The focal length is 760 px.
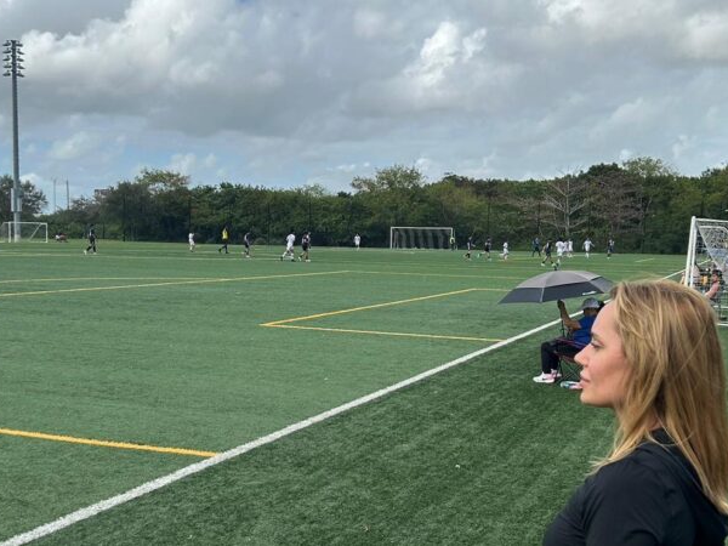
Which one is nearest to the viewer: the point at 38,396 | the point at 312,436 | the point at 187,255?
the point at 312,436

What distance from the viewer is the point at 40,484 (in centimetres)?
509

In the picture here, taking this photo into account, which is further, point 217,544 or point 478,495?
point 478,495

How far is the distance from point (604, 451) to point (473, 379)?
2.97m

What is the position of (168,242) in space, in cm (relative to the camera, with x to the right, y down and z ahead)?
(-2041, -322, 7895)

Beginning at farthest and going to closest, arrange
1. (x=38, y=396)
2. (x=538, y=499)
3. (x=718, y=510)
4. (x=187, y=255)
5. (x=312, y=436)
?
(x=187, y=255) → (x=38, y=396) → (x=312, y=436) → (x=538, y=499) → (x=718, y=510)

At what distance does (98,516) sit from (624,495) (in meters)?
3.90

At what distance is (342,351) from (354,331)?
2023 millimetres

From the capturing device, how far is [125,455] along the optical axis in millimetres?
5744

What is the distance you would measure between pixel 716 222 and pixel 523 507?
16.3 m

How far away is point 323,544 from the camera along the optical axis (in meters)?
4.17

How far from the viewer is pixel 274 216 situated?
79282mm

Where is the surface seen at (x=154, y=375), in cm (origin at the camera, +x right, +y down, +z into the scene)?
(-243, 119, 881)

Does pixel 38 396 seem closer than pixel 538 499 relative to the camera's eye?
No

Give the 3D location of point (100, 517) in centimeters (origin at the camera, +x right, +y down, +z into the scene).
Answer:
(-156, 145, 449)

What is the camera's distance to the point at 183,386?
27.1ft

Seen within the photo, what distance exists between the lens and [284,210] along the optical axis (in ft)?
261

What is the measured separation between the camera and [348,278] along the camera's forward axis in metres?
26.1

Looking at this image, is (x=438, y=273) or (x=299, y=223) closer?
(x=438, y=273)

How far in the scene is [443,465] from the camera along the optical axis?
5584 millimetres

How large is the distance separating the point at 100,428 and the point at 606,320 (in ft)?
19.0

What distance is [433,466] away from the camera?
18.2 ft

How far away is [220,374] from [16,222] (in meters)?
60.7
